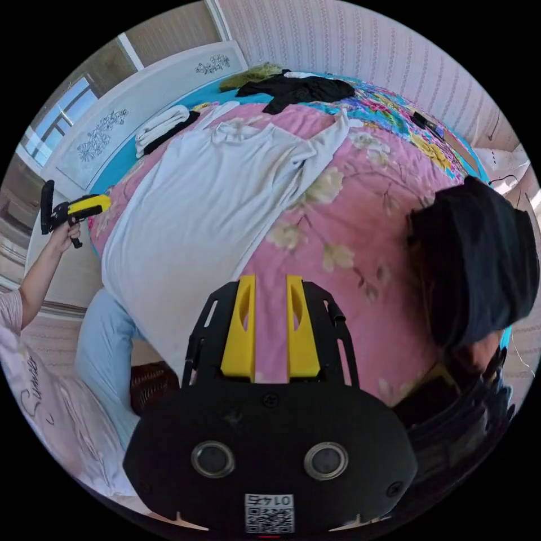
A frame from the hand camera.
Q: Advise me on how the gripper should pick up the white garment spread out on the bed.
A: Pinch an edge and lift gently
Q: How far does the white long sleeve located at <197, 213> lie from the point of view of this shot in meters? Roughly is fine. Answer in a sentence.
A: From the lens, the white long sleeve located at <197, 213> is about 0.27m away.
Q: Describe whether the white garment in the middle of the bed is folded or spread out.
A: It is spread out flat across the bed.
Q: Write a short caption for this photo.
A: Sorting clothes on a floral bed with handheld grippers
Q: how much deeper in the frame is the spot at pixel <212, 242> than the spot at pixel <376, 375>
(in meters) Roughly is fine. Answer in a sentence.
A: Relative to the camera, the spot at pixel <212, 242> is deeper than the spot at pixel <376, 375> by 0.08m.
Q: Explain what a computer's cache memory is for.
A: It keeps frequently used data close to the processor so it can be reached faster.
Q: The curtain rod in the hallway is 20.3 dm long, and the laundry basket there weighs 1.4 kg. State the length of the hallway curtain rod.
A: 20.3 dm
